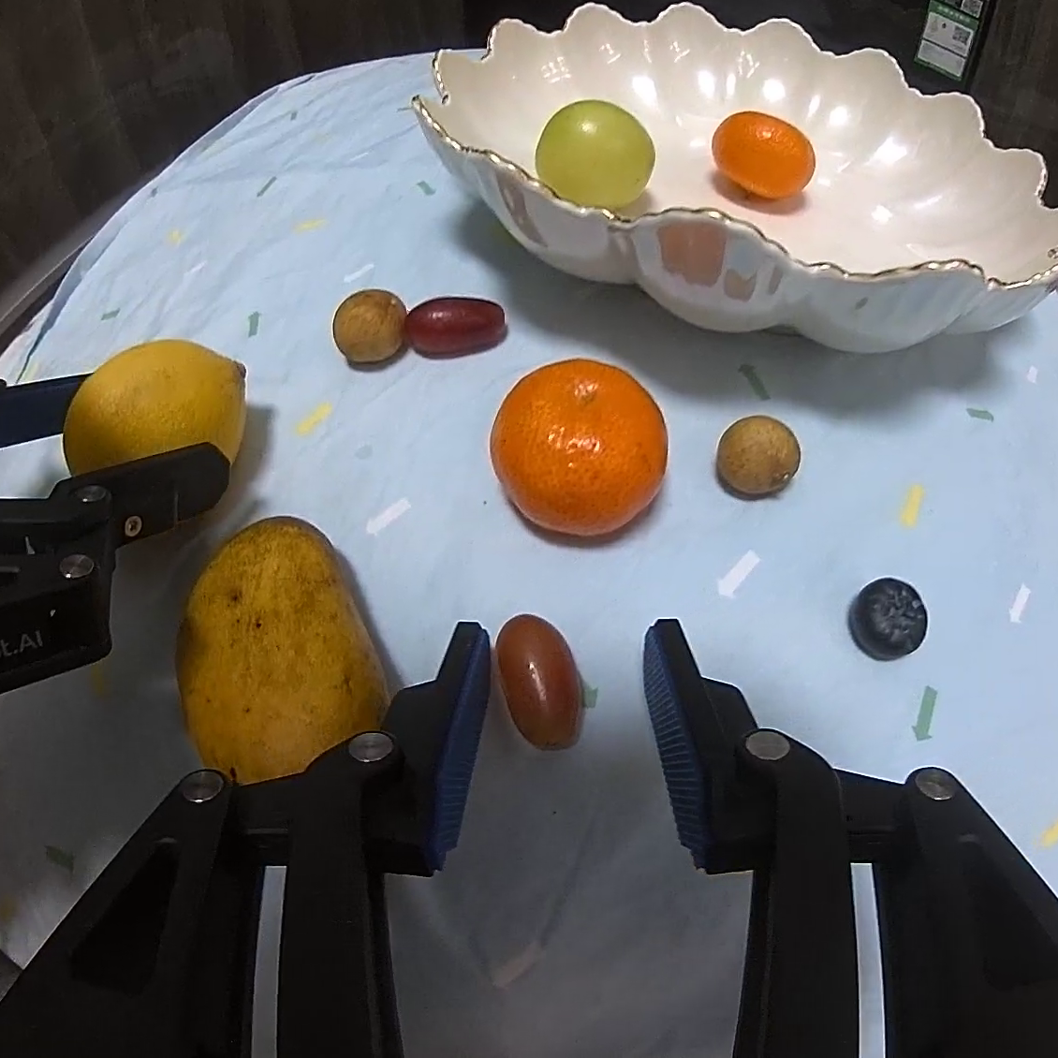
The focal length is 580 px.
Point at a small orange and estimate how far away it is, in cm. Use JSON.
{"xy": [580, 434], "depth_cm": 13.2}
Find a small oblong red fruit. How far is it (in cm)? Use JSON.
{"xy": [534, 658], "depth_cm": 12.3}
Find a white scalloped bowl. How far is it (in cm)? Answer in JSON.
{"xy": [918, 231], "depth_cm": 22.3}
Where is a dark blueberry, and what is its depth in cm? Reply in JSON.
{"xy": [887, 616], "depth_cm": 12.8}
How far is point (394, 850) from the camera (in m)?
0.064
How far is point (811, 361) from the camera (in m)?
0.187
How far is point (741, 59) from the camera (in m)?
0.265
